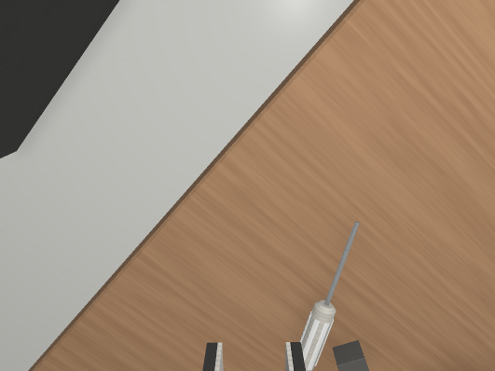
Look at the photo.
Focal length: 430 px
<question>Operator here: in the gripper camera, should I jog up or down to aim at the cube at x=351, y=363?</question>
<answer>down</answer>
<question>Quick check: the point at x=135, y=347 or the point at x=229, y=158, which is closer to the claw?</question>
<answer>point at x=229, y=158</answer>
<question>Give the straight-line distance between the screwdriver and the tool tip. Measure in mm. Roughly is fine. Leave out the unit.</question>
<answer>148</answer>
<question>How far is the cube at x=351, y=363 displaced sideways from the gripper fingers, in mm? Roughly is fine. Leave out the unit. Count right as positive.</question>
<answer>71</answer>
